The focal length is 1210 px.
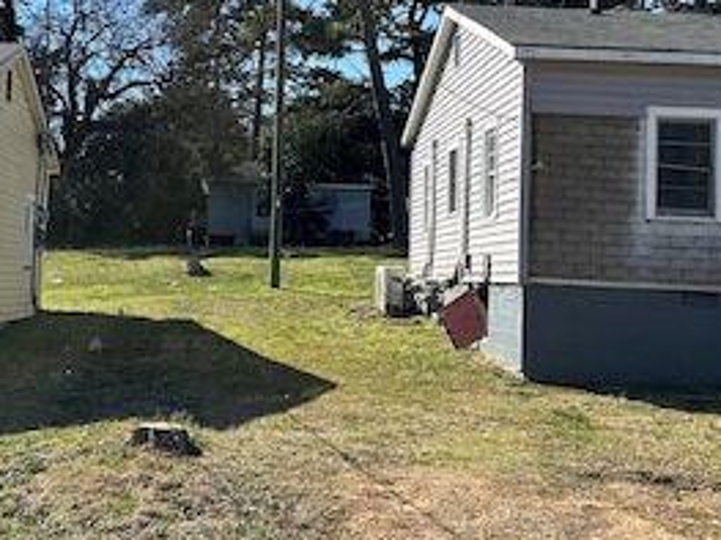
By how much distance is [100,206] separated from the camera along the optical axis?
37728mm

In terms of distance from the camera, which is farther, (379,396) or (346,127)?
(346,127)

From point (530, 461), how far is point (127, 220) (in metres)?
29.5

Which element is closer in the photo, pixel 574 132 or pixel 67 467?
pixel 67 467

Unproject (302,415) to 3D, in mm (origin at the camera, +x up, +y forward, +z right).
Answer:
(-1332, 11291, -545)

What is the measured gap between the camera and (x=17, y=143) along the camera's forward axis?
17.7m

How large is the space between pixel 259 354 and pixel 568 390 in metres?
3.83

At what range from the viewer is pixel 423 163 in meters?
21.8

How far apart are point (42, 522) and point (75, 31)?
34249mm

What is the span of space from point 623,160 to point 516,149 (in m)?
1.19

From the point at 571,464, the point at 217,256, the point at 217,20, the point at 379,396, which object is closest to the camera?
the point at 571,464

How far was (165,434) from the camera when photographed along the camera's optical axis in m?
9.34

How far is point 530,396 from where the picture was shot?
13034 mm

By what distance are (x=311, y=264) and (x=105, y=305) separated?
7446mm

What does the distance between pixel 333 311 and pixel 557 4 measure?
1703cm

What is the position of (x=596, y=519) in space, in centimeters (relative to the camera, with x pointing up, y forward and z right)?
(-161, 825, 151)

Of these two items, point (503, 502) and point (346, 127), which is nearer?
point (503, 502)

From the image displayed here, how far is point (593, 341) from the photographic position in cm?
1404

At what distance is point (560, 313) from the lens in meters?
14.0

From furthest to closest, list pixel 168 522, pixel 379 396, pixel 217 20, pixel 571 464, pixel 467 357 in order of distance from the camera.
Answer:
pixel 217 20, pixel 467 357, pixel 379 396, pixel 571 464, pixel 168 522

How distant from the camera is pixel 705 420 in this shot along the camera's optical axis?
12117mm

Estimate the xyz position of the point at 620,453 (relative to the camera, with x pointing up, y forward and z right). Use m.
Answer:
(-1.47, 10.29, 2.08)

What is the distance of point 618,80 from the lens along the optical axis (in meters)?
14.1
